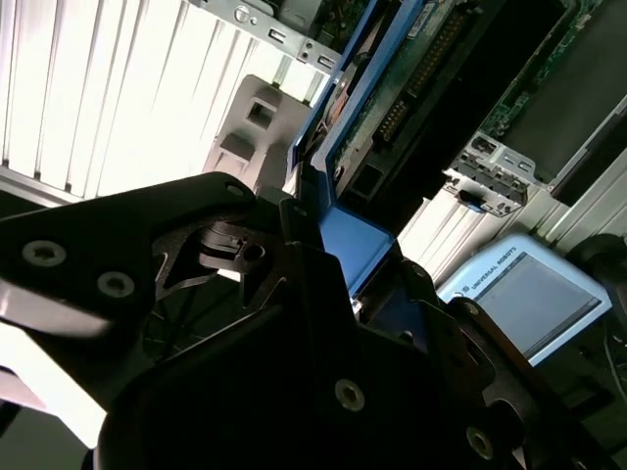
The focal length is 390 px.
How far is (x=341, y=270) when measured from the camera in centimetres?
9.6

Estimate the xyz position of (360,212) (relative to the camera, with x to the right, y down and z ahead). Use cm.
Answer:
(1.7, -0.7, 13.4)

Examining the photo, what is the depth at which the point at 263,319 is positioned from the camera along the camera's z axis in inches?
3.22

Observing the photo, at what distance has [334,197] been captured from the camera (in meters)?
0.134

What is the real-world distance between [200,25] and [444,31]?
0.377m

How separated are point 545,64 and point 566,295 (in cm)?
32.9

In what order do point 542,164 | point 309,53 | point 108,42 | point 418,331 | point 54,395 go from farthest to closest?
point 108,42
point 542,164
point 309,53
point 418,331
point 54,395

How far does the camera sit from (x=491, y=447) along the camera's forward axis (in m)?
0.072

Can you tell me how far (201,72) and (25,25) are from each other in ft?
0.627

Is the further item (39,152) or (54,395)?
(39,152)

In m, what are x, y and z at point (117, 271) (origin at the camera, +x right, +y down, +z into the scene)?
(-0.035, 0.007, 0.070)

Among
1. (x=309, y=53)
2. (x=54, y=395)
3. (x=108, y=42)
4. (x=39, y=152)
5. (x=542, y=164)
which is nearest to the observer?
(x=54, y=395)

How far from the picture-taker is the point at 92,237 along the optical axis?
0.241 feet

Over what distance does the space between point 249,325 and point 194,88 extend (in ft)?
1.417

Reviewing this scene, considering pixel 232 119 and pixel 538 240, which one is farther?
pixel 538 240

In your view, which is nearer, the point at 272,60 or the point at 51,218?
the point at 51,218

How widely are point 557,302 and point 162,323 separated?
1518 mm

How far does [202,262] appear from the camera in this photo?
0.106 meters

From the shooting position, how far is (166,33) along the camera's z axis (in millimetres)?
420

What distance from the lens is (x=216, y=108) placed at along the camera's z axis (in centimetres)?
46.0

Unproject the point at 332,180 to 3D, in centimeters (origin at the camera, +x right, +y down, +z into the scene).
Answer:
(0.8, -2.0, 14.6)

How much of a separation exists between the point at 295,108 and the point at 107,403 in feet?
1.403

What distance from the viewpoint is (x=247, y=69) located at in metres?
0.437
